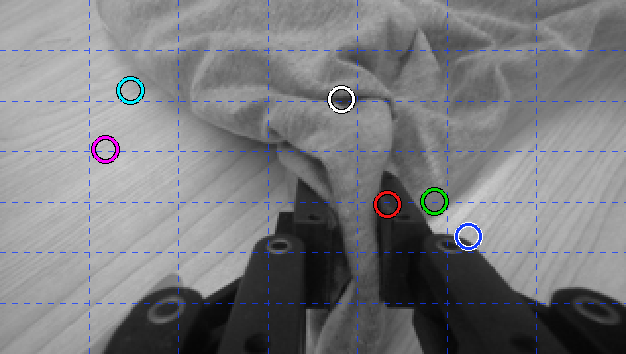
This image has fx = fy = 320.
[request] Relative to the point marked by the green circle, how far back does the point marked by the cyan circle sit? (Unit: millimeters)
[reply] 68 millimeters
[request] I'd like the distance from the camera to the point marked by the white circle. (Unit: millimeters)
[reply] 92 millimeters
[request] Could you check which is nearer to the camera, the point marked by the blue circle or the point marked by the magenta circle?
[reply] the point marked by the blue circle
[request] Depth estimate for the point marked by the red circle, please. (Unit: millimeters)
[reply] 82 millimeters
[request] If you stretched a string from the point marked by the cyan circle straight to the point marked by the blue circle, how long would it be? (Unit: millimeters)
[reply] 174 millimeters
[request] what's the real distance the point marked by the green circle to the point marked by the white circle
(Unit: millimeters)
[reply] 43 millimeters
